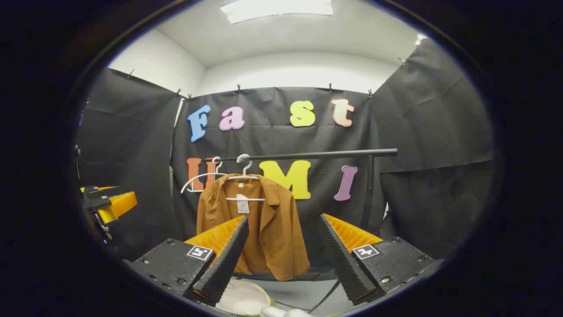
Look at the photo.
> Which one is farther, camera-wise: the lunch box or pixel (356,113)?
no lunch box in this image
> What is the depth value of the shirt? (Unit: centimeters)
52.8
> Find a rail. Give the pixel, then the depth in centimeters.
(308,155), 37.5 cm
